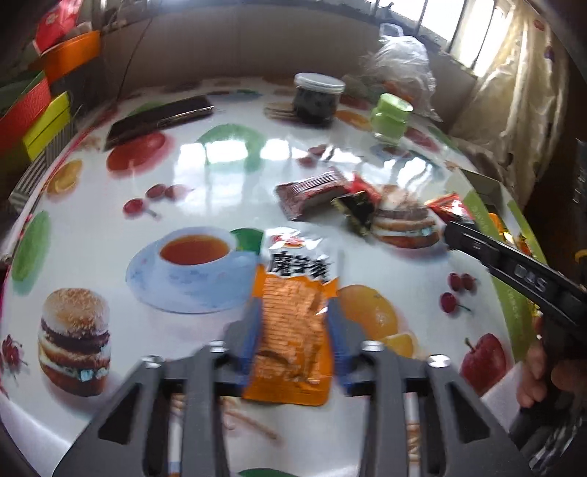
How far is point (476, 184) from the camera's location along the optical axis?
0.242m

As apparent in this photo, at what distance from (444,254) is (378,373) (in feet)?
0.566

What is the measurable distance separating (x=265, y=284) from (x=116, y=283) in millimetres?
111

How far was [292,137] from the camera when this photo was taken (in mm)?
248

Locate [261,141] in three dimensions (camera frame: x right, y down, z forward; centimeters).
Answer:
(-3.4, -11.9, 23.5)

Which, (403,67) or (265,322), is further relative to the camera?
(403,67)

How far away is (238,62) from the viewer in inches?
14.95

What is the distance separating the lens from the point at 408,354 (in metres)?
0.128

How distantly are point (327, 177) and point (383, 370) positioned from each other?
16.1 centimetres

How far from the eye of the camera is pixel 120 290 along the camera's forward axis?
122 millimetres

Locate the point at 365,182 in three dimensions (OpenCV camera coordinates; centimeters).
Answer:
(6.9, -5.9, 19.8)

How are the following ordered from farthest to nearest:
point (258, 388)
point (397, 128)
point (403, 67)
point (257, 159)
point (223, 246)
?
point (403, 67)
point (397, 128)
point (257, 159)
point (223, 246)
point (258, 388)

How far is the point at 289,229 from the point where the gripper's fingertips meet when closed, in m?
0.053

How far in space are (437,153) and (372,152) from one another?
167 mm

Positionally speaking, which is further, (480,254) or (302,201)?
(302,201)

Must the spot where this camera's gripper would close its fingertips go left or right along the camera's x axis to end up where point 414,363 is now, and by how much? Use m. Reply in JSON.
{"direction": "right", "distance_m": 0.046}

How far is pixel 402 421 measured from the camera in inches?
1.59

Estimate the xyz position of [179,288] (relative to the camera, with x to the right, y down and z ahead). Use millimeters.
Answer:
(-73, 28, 132)

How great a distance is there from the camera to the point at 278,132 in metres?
0.251

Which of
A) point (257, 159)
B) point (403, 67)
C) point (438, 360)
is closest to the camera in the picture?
point (438, 360)

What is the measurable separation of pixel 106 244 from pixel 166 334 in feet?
0.312

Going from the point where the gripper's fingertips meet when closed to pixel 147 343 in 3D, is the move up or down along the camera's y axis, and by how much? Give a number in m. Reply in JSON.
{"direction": "down", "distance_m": 0.026}

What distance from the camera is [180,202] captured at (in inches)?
6.72

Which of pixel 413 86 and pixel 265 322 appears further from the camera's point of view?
pixel 413 86

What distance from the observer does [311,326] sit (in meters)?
0.117

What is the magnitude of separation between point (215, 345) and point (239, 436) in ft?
0.233

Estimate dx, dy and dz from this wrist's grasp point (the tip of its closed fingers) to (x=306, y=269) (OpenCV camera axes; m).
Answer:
(0.009, -0.020, 0.010)
